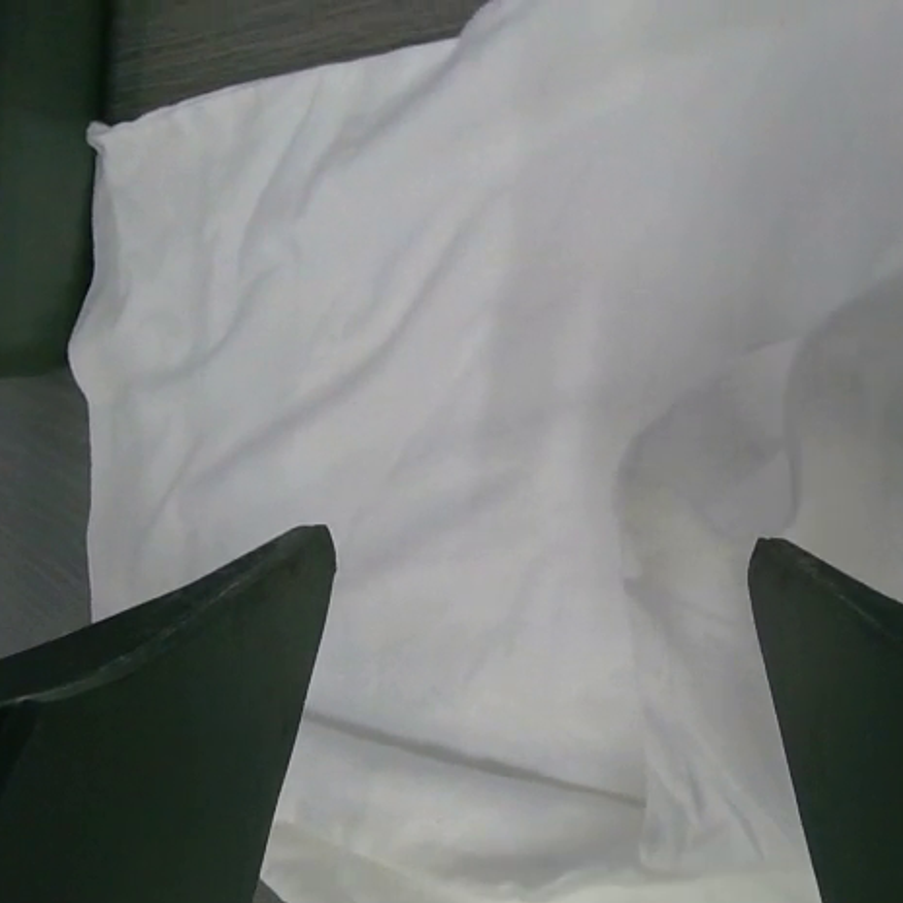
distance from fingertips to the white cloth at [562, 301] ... 0.10 m.
